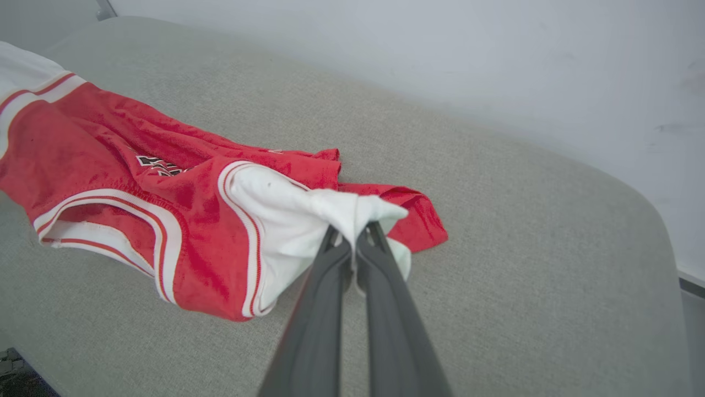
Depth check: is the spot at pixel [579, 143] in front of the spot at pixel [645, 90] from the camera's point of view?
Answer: No.
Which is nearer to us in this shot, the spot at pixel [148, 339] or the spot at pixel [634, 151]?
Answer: The spot at pixel [148, 339].
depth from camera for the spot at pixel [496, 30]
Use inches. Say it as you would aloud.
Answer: Sixteen inches.
